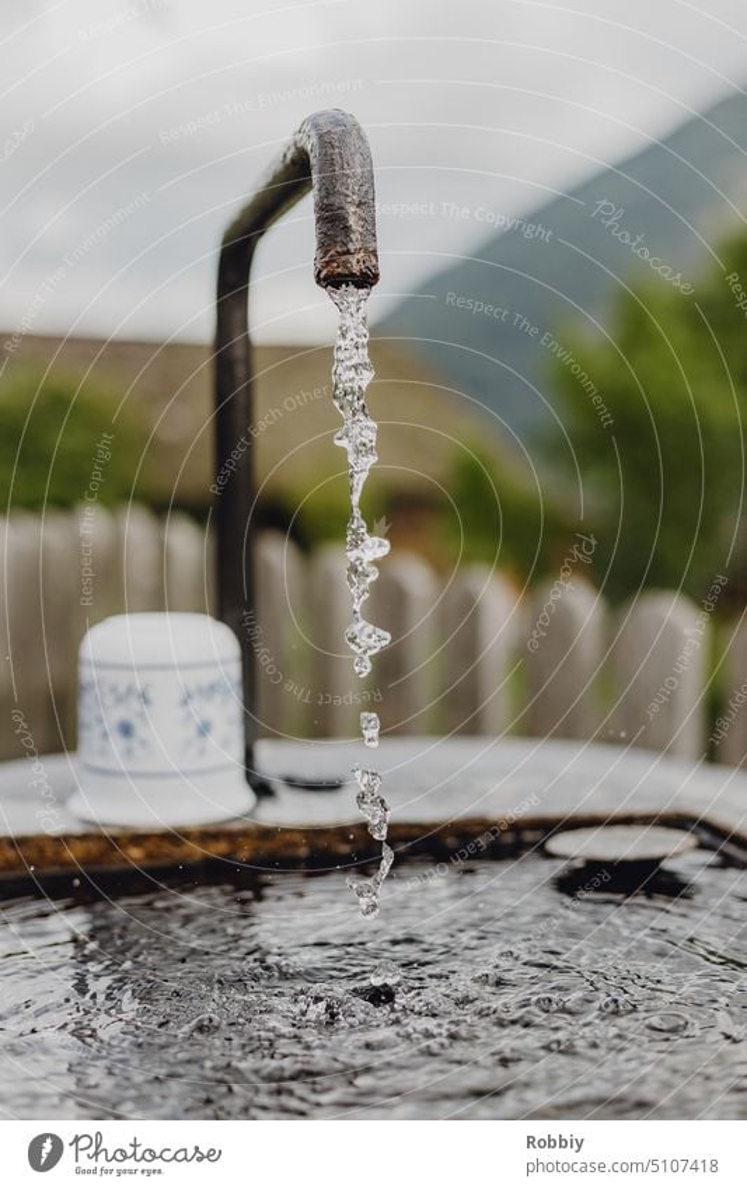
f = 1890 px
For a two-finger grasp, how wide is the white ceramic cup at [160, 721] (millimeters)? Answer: 97 mm
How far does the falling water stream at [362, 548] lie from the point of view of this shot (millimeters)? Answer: 809 mm
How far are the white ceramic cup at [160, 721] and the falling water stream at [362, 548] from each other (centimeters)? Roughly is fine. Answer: 12 cm
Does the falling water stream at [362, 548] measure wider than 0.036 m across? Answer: no
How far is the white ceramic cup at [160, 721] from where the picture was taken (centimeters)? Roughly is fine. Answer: 84 cm
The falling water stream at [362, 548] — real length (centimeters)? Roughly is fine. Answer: 27 cm
